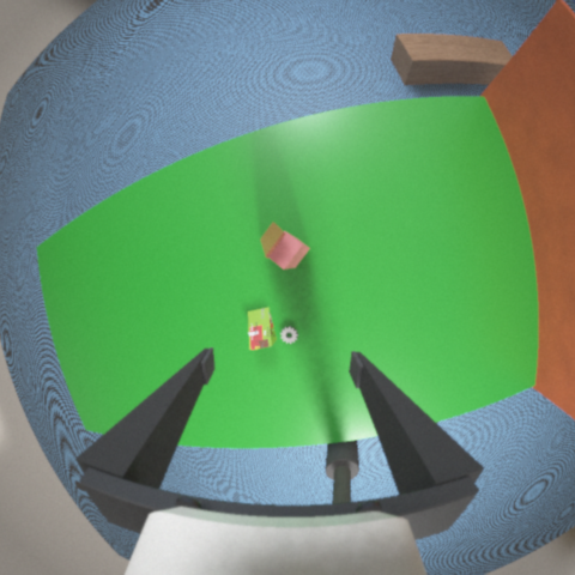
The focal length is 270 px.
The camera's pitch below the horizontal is 79 degrees.
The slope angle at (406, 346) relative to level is 0 degrees.
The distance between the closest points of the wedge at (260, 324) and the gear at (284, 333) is 1.3 centimetres.
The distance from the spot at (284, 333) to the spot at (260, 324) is 5.5 centimetres.
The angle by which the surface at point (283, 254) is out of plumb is 89 degrees.
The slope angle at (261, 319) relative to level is 35 degrees.
